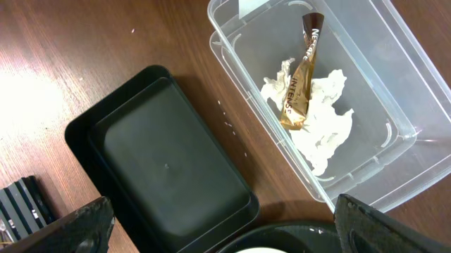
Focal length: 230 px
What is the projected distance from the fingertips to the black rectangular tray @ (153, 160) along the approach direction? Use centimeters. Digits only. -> 23.7
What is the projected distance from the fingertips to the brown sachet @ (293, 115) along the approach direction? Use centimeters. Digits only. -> 23.6
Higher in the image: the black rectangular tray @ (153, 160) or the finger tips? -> the black rectangular tray @ (153, 160)
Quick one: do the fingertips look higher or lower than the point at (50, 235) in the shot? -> higher
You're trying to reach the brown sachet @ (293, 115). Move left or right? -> right
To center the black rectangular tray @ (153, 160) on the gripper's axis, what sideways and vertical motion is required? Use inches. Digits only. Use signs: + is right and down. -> (-4.6, 5.5)
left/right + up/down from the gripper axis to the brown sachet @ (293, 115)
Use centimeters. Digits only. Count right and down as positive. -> (9.8, 5.9)
